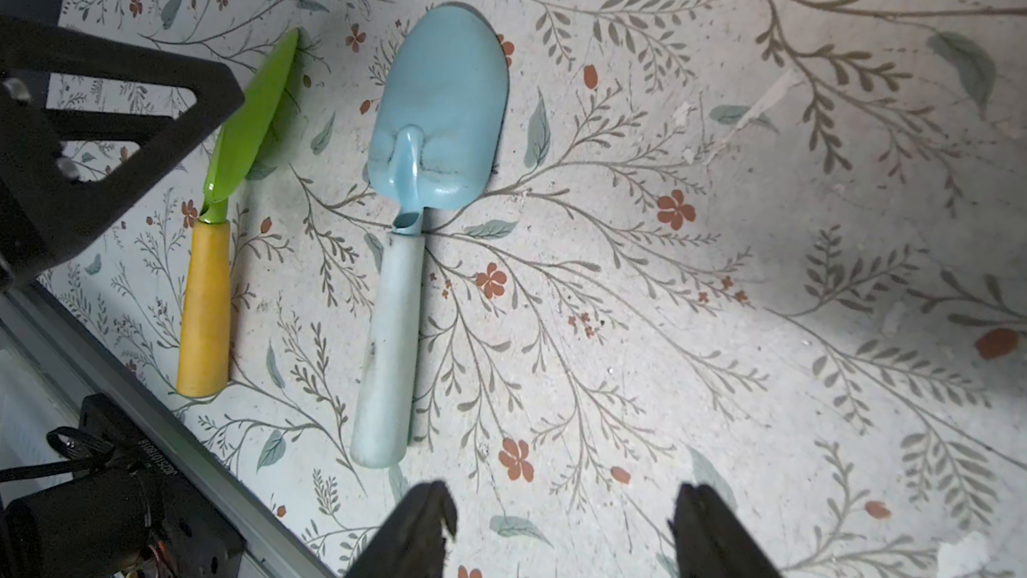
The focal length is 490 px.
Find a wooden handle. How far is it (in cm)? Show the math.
Position in the image: (205, 328)
Opposite edges: (200, 397), (216, 225)
Span in the image = √((216 − 200)² + (397 − 225)²) = 173 px
Physical span ≈ 9.9 cm
Distance from the camera = focal length × physical span ÷ span in the image = 490 × 9.9 ÷ 173 = 28.0 cm
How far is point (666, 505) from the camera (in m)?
0.190
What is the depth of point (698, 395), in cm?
18.5
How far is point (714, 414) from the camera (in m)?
0.182
